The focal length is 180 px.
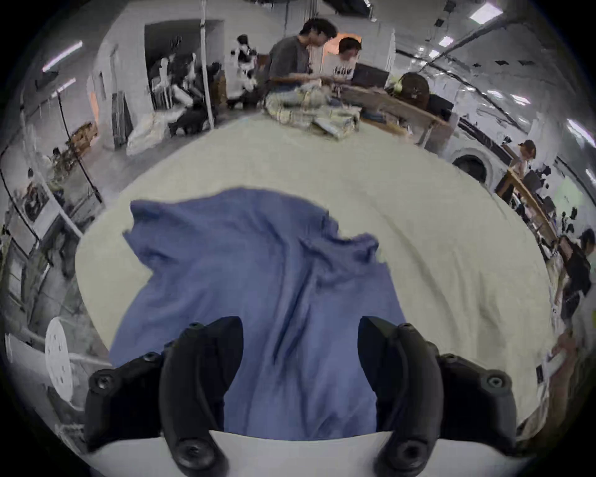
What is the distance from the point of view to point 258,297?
0.595ft

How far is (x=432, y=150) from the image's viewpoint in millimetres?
1017

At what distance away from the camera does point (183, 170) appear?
315 mm

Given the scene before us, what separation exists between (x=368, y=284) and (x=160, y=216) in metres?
0.299

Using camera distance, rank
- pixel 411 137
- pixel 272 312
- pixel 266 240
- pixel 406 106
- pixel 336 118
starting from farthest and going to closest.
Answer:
pixel 411 137 > pixel 406 106 > pixel 336 118 > pixel 266 240 > pixel 272 312

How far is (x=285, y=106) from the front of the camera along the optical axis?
0.497 metres

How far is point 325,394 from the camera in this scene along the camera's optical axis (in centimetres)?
12.4

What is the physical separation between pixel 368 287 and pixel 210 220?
225 millimetres

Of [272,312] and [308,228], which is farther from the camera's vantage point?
[308,228]

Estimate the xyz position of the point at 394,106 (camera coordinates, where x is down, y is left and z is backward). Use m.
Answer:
(-0.914, -0.658, -0.876)

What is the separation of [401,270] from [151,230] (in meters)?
0.373

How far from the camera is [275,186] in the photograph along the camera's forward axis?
304mm

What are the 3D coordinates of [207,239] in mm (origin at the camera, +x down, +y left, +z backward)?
(0, 120, -213)

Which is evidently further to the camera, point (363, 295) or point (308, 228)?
point (308, 228)

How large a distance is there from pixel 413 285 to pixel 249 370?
0.239m

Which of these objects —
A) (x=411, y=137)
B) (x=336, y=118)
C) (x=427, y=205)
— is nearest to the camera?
(x=427, y=205)

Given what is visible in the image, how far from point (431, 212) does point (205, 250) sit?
43.9cm

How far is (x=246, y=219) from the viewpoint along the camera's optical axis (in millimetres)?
238

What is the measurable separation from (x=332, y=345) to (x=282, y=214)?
17.5 cm

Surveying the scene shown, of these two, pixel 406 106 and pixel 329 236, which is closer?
pixel 329 236

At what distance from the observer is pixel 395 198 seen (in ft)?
1.076

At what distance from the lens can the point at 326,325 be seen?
0.166 metres

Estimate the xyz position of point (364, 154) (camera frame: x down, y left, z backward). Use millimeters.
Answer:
(-230, -177, -424)
